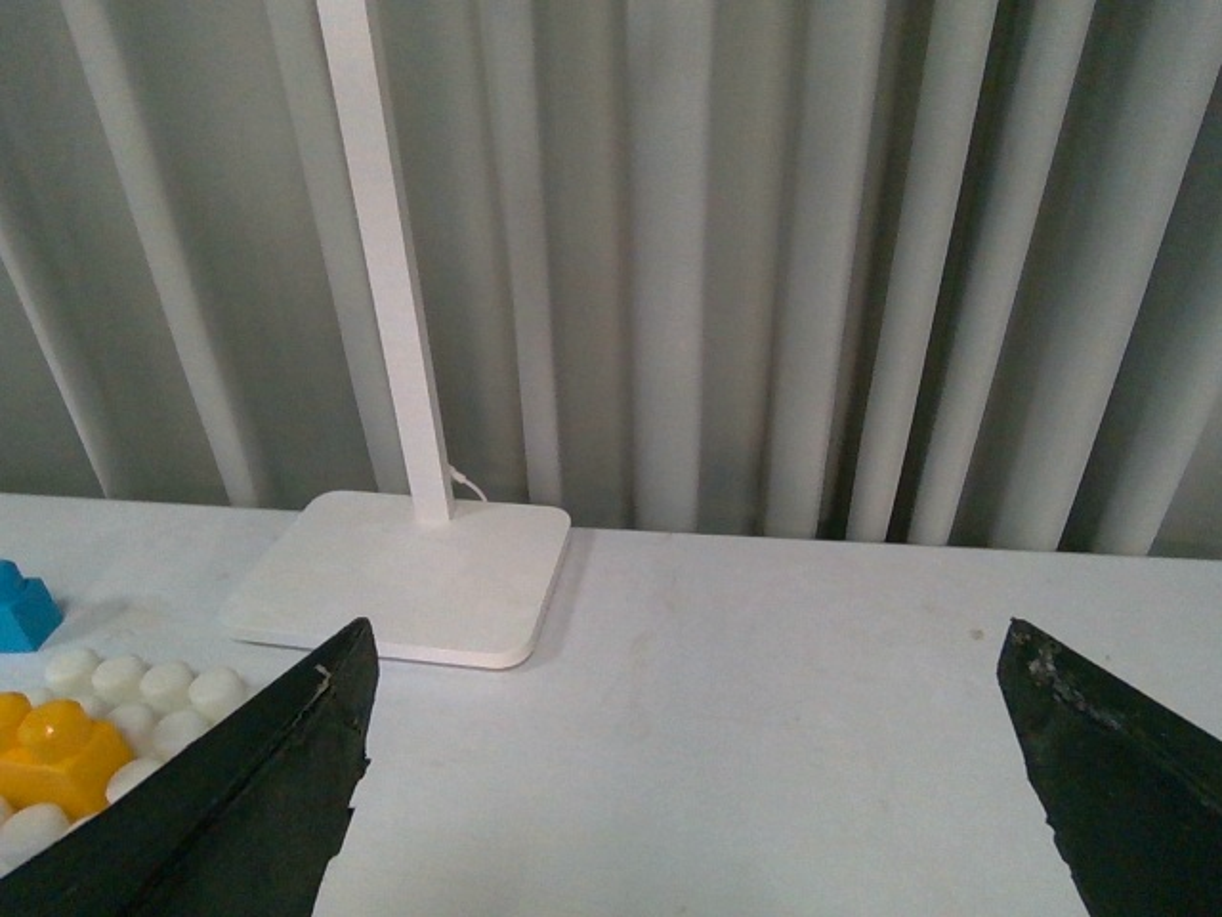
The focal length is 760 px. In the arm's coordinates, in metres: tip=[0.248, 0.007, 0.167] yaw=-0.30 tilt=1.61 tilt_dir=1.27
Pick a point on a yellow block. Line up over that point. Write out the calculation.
Yellow block: at (62, 755)
Spot straight below the gripper: below the picture
Error right in the picture ≈ -0.263 m
Error up in the picture ≈ 0.160 m
Picture right, in the arm's axes = (cos(yaw), sin(yaw)) = (cos(-0.30), sin(-0.30)) = (0.955, -0.296)
Picture up, in the arm's axes = (-sin(yaw), cos(yaw)) = (0.296, 0.955)
Move = error right × picture right + error up × picture up = -0.263 × (0.955, -0.296) + 0.160 × (0.296, 0.955) = (-0.204, 0.231) m
Target = tip + move = (0.248, 0.007) + (-0.204, 0.231) = (0.044, 0.238) m
Distance to move = √((-0.204)² + 0.231²) = 0.308 m
Lined up already (within 0.02 m)? 0.308 ≥ 0.02, so no
